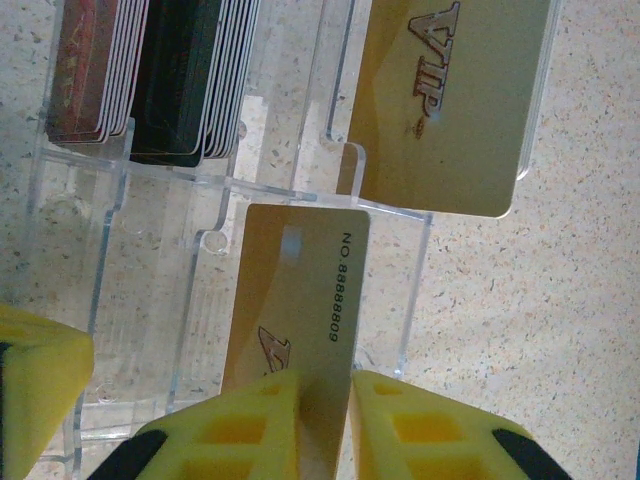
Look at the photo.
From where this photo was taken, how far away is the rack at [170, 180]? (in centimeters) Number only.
16.3

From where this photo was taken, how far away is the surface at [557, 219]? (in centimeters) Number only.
27.2

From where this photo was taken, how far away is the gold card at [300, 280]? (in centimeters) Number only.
9.6

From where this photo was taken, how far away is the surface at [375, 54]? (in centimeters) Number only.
10.7

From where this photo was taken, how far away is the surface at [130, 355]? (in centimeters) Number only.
16.4

